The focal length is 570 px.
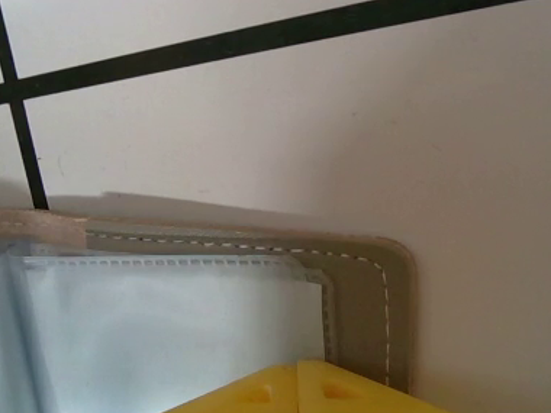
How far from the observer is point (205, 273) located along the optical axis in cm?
9.6

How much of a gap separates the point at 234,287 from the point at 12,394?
5.5 cm

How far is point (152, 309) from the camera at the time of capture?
102 millimetres

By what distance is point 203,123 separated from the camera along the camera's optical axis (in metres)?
0.094

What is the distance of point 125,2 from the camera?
0.094 m

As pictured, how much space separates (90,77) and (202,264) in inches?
1.52

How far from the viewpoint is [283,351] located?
94 mm

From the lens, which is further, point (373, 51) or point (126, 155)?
point (126, 155)

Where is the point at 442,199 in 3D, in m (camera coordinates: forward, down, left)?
(0.080, -0.001, -0.024)

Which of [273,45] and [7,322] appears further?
[7,322]

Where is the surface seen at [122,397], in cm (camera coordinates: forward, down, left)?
(11.0, 3.6, 2.9)

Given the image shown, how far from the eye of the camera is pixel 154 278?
100 mm

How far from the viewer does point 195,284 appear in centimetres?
9.7

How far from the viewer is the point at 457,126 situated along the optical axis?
77 millimetres

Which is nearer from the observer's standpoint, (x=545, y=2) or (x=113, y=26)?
(x=545, y=2)

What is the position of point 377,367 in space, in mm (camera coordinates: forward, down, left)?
(91, 25, -16)

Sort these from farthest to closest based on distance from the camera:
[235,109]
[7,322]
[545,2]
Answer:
[7,322] → [235,109] → [545,2]

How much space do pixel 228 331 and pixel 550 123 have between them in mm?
59

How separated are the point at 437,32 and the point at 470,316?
0.133ft

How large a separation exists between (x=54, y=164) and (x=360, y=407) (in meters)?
0.072

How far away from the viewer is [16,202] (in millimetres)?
117

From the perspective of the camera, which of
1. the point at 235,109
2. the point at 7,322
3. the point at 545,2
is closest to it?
the point at 545,2
